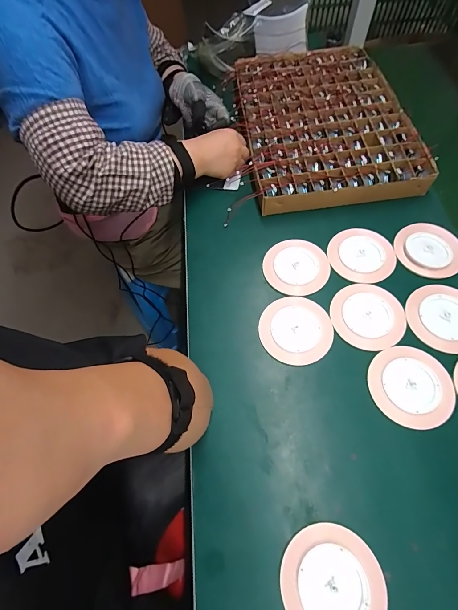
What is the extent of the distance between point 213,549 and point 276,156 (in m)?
0.567

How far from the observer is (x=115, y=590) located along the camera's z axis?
371 millimetres

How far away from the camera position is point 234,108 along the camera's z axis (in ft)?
2.034

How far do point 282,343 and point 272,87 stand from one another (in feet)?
1.757

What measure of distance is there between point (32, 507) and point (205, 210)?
0.505 m

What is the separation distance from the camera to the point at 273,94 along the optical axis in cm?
61.8

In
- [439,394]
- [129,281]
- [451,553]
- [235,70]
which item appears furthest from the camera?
[129,281]

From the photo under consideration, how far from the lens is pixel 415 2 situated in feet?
3.524

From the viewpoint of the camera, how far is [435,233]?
1.568 ft

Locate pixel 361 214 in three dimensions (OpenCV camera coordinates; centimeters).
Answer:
(22.6, -15.4, 51.6)

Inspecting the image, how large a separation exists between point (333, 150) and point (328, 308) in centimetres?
29.4

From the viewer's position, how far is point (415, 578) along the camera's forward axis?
0.996 feet

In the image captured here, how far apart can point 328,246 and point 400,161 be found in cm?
20.1

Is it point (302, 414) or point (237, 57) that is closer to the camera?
point (302, 414)

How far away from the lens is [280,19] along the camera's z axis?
647mm

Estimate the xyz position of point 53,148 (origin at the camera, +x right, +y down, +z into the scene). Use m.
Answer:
(-0.229, -0.204, 0.398)

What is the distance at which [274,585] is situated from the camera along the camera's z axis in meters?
0.310

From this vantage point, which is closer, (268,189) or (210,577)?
(210,577)

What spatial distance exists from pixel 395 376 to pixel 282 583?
0.263 metres

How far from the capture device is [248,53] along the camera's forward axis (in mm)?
680

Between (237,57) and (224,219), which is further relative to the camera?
(237,57)

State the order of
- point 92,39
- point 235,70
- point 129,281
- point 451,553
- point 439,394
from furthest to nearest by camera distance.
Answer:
point 129,281, point 235,70, point 92,39, point 439,394, point 451,553

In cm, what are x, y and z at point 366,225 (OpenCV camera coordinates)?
(22.8, -13.1, 50.2)
